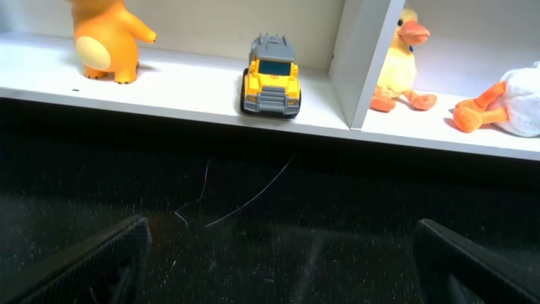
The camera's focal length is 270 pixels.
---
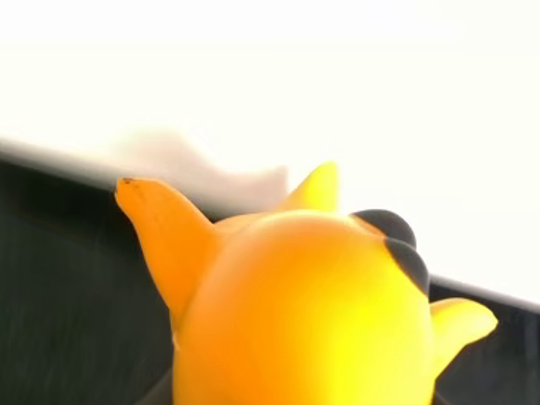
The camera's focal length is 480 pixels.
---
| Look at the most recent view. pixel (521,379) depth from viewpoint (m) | 0.28 |
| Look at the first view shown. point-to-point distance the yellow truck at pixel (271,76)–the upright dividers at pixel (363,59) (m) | 0.10 |
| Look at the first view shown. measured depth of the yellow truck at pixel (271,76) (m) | 0.27 |
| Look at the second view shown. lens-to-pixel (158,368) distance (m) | 0.28 |
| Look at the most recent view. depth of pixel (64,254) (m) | 0.30 |
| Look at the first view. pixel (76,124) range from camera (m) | 0.41 |
